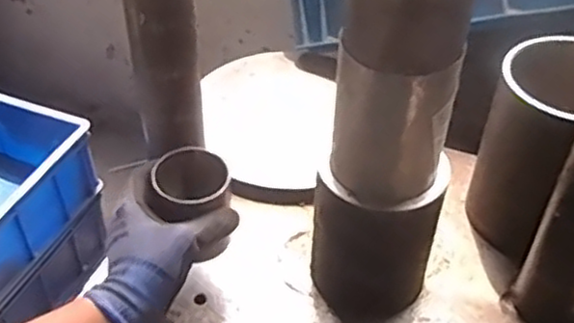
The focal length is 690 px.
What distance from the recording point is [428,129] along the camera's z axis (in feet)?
1.76

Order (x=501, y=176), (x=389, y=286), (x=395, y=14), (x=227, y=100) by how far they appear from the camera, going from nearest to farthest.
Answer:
1. (x=395, y=14)
2. (x=389, y=286)
3. (x=501, y=176)
4. (x=227, y=100)

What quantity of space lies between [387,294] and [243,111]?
1.119 ft

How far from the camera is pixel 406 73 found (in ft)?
1.62

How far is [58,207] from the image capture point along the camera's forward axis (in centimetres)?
107.8

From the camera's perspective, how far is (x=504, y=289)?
0.70m

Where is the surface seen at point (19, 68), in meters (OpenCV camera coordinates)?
(-0.587, -0.203, 1.474)

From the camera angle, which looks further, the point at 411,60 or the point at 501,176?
the point at 501,176

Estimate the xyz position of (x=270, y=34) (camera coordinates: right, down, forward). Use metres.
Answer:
(-0.032, -0.237, 1.289)

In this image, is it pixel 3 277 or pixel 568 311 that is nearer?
pixel 568 311

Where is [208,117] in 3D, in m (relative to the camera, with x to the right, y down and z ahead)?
(-0.098, -0.055, 0.853)

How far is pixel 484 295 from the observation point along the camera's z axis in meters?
0.69

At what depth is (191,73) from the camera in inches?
25.91

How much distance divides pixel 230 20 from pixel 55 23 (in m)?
0.44

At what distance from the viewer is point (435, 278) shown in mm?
704

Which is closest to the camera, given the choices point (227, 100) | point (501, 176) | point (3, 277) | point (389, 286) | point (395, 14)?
point (395, 14)

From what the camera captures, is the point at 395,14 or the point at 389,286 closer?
the point at 395,14

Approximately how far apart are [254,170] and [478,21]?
30.8 centimetres

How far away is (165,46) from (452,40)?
0.26 m

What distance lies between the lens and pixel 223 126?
2.787 feet

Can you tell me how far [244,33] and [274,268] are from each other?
68.9cm

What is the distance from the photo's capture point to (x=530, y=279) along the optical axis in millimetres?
653

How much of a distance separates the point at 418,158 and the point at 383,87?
0.07m
